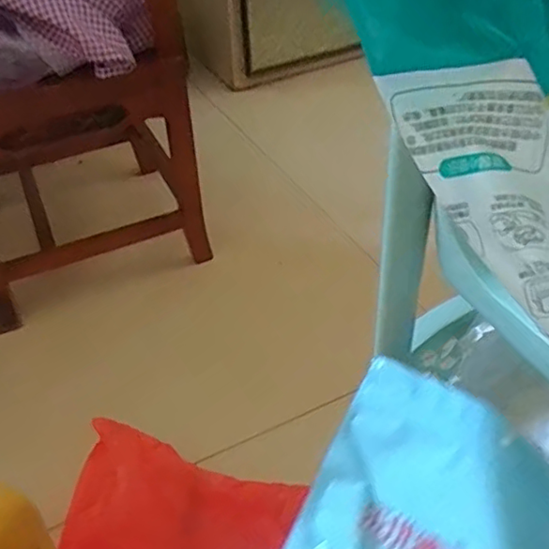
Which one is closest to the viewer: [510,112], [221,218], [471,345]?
[510,112]

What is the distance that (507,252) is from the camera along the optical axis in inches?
9.83

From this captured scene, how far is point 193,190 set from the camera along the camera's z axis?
114.3 centimetres

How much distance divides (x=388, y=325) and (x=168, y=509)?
1.646 ft

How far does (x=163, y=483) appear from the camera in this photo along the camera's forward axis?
0.821 meters

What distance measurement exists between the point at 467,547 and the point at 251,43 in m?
1.559

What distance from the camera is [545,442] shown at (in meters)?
0.490

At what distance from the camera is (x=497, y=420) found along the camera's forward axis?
0.374m

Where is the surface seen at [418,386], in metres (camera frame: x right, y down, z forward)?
(0.092, 0.072, 0.398)

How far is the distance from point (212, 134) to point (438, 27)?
4.600ft

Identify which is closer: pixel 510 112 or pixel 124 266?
pixel 510 112

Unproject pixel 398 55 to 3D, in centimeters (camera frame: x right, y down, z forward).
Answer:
(4.6, -8.1, 23.1)

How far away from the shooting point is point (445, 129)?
24.0 centimetres

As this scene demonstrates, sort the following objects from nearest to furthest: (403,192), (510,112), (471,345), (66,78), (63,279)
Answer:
1. (510,112)
2. (403,192)
3. (471,345)
4. (66,78)
5. (63,279)

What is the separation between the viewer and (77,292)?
115.3 cm

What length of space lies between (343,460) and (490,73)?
25.9cm

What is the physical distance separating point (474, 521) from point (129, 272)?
3.039ft

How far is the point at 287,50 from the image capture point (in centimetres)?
174.1

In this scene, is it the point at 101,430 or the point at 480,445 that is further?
the point at 101,430

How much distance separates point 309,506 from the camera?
0.388 metres

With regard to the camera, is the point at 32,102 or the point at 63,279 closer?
the point at 32,102

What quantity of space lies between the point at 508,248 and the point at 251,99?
1.660 metres

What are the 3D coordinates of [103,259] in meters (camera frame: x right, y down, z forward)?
(-0.322, -0.028, 1.145)
